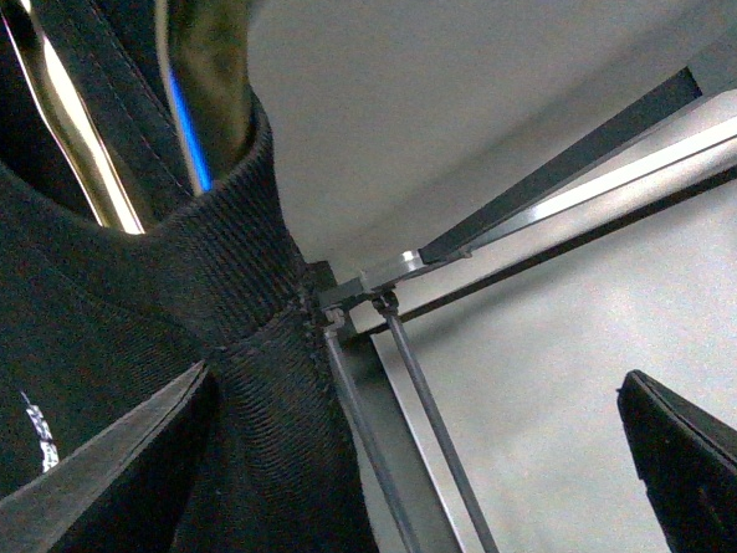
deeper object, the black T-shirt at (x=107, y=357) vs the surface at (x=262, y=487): the black T-shirt at (x=107, y=357)
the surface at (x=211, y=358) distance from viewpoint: 9 cm
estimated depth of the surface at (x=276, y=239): 8 cm
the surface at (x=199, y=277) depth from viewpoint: 8 cm
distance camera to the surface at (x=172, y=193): 10 cm
